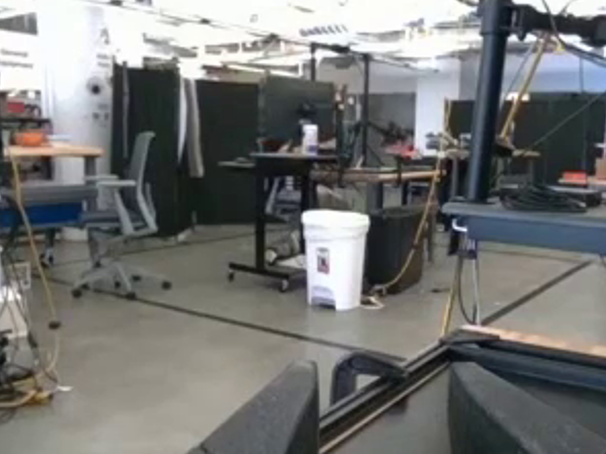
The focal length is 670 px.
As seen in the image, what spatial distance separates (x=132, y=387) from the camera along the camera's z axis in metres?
2.901

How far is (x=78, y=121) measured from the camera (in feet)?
20.026

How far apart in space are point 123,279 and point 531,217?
3796 mm

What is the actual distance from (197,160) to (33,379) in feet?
9.402

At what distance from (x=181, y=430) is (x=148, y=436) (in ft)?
0.415

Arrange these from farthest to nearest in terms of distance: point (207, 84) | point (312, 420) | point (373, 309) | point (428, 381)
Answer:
point (207, 84) > point (373, 309) > point (428, 381) > point (312, 420)

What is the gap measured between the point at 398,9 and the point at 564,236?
5371 mm

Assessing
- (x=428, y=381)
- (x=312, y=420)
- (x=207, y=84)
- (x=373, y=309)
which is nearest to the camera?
(x=312, y=420)

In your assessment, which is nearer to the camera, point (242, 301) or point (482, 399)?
point (482, 399)

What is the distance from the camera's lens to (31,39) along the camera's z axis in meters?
6.024

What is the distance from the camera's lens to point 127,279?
15.001ft

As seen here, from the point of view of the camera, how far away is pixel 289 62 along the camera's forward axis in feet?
20.776

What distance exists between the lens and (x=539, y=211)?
1216 millimetres

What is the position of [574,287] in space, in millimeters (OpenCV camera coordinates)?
(1989, 444, 4763)

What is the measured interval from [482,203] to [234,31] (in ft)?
17.807

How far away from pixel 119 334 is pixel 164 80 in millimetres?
2439

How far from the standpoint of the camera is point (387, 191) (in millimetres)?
5122

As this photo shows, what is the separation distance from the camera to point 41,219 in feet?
15.597

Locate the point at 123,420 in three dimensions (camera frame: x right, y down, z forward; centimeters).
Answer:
(-69.8, 75.8, 256.2)

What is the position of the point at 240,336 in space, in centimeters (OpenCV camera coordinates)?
(-34.5, 61.4, 367.9)

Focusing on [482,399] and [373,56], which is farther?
[373,56]

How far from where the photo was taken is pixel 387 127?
5.826 m
